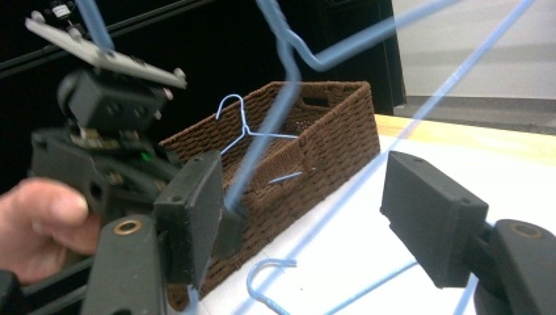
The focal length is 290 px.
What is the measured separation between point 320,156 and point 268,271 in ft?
0.53

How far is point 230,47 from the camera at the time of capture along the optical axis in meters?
1.25

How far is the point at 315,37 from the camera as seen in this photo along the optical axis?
1467 mm

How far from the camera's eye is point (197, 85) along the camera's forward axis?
3.981ft

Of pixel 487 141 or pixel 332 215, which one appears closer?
pixel 332 215

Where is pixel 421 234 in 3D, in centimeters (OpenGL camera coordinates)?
(4.2, -2.3, -8.3)

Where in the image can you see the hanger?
(289, 84)

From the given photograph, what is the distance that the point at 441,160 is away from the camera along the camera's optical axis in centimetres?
40.0

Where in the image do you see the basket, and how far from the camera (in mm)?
(328,141), 393 mm

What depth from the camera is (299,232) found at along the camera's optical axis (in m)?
0.38

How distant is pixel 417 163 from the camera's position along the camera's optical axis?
9.2cm

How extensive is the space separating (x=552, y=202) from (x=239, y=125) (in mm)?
485

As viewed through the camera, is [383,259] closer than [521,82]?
Yes

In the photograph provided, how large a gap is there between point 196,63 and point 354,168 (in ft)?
3.18

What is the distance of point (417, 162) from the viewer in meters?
0.09

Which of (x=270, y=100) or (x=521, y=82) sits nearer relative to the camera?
(x=270, y=100)

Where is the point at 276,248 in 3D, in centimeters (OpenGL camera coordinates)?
(-0.2, -11.9, -37.0)

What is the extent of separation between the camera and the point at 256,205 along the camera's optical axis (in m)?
0.35

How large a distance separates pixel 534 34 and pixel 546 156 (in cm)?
133.1
